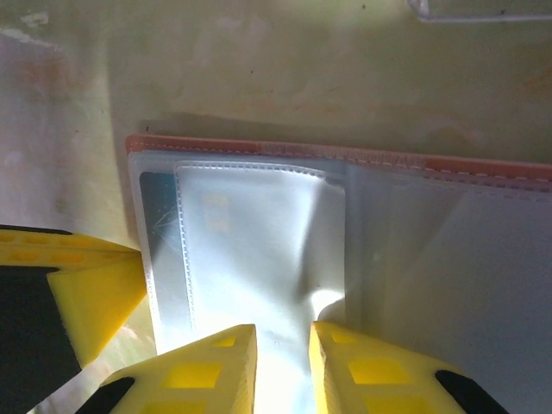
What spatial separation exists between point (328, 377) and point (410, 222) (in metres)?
0.038

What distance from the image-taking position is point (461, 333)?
0.076 meters

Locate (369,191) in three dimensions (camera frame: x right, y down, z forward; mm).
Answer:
(22, -4, 79)

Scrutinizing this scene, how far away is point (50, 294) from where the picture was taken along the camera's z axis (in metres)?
0.100

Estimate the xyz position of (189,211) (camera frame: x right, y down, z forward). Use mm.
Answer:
(-28, 1, 107)

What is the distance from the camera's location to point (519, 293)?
0.223ft

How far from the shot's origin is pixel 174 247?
115 millimetres

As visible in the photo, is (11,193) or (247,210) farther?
(11,193)

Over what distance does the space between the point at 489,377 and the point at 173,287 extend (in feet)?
0.319

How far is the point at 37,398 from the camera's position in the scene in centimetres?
10.4

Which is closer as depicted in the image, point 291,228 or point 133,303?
point 291,228

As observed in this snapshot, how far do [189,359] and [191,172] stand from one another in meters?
0.053

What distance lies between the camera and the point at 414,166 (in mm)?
74

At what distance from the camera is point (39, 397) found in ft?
0.340

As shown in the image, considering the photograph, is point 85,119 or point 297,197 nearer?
point 297,197

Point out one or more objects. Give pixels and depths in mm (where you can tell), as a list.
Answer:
- teal card (161, 219): 114 mm
- clear sleeve (260, 232)
- tray (466, 9)

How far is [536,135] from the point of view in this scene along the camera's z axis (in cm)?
6.1

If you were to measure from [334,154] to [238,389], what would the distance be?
0.056 m
